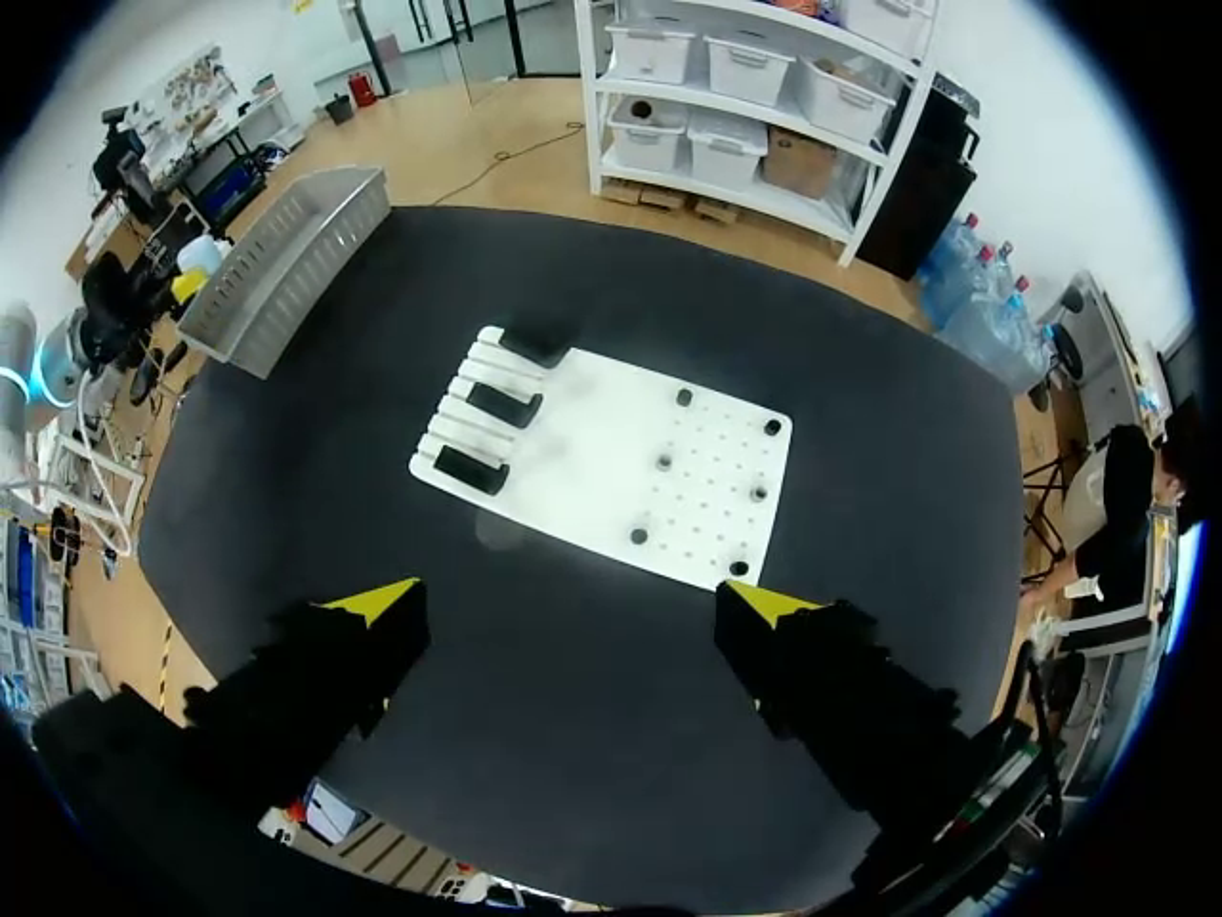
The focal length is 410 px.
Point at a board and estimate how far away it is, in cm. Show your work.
Pixel: (611, 447)
Edge pixels: (575, 545), (635, 365)
Size in pixels = sqrt((635 - 575)^2 + (545 - 365)^2) = 190 px
Actual size: about 15.8 cm
Distance from the camera = focal length * actual size / size in pixels = 410 * 15.8 / 190 = 34.1 cm
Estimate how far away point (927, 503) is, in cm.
28.5
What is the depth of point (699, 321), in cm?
36.6
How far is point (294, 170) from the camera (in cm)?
211.1
